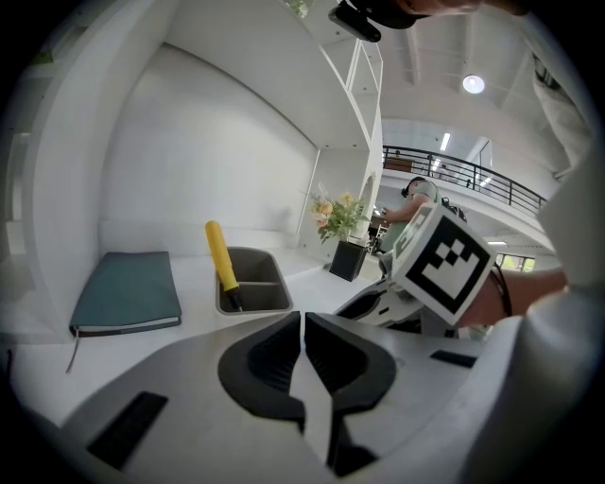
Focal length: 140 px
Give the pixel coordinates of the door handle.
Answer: not visible
I need the depth offset of pixel column 407, row 132 relative to pixel column 341, row 220, please. Round it. Spell it out.
Answer: two hundred eighty-three centimetres
Give me the depth of pixel column 366, row 294. Round it. Spell it out.
Answer: seventeen centimetres
